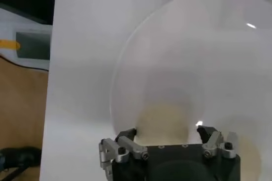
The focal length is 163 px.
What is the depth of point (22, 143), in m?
0.994
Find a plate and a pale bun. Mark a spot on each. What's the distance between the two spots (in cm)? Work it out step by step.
Plate: at (207, 59), depth ≈ 24.8 cm
Pale bun: at (165, 120), depth ≈ 23.7 cm
Difference across the image ≈ 11.2 cm
Depth difference = 24.8 - 23.7 = 1.1 cm
Distance = √(difference across the image² + depth difference²) = √(11.2² + 1.1²) = 11.3 cm
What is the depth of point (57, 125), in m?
0.249
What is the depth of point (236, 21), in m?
0.243
